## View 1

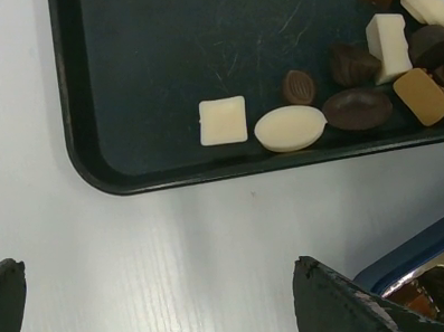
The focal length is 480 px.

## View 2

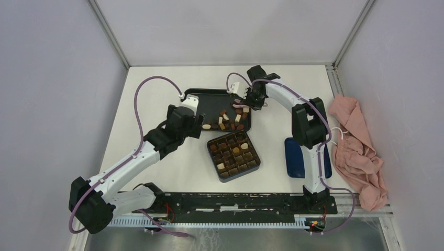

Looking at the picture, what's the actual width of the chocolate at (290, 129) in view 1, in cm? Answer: 2.7 cm.
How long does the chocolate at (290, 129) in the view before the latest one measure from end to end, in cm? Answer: 4.0 cm.
